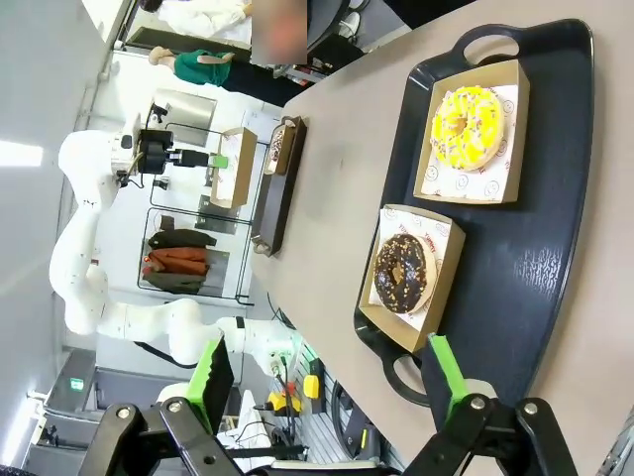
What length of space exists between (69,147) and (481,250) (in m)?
0.704

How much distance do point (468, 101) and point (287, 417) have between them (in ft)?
3.250

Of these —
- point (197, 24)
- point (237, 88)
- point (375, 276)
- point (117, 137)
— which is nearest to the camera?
point (375, 276)

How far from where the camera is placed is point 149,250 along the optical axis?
13.141ft

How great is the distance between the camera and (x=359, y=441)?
0.701 m

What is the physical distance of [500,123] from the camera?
0.297 m

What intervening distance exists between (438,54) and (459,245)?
0.287 metres

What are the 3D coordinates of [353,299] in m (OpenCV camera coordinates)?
(0.056, 0.084, 0.566)

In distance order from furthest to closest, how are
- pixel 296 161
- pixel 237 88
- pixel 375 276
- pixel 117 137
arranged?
pixel 237 88 > pixel 296 161 > pixel 117 137 > pixel 375 276

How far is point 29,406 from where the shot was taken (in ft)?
7.606

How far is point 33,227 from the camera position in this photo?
8.465 feet

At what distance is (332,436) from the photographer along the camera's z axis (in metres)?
0.819

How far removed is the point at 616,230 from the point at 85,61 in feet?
14.033

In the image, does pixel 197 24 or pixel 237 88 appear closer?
pixel 197 24

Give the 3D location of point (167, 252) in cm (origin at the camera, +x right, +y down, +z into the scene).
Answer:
(-175.5, 6.3, 396.7)

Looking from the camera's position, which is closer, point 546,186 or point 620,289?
point 620,289

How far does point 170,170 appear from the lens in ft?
13.318

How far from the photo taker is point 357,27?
2.710 m

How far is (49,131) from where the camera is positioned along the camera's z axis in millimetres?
2546

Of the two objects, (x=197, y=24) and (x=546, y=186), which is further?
(x=197, y=24)

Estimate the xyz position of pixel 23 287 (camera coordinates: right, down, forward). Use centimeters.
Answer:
(-266.2, 36.2, 245.9)

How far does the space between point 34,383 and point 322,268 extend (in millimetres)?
3687

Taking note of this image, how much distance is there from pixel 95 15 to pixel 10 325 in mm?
3231
